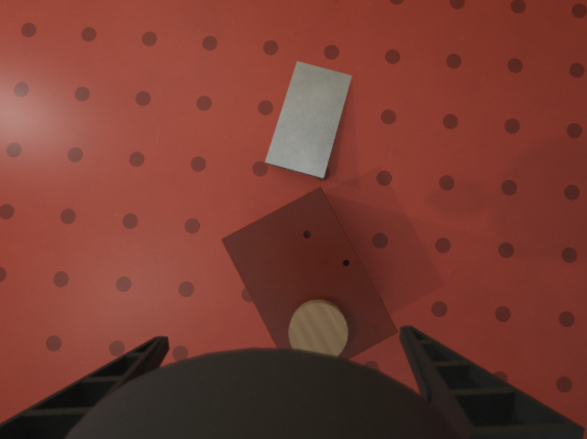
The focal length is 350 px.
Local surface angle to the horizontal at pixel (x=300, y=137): 9 degrees
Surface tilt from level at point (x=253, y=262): 0 degrees
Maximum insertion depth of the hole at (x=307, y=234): 0.4 cm
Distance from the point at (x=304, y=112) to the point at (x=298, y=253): 13.4 cm
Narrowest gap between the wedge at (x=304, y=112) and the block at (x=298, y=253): 1.1 cm
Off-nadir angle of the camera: 5 degrees
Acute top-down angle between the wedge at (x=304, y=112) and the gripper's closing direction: 73 degrees
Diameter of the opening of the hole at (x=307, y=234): 0.5 cm
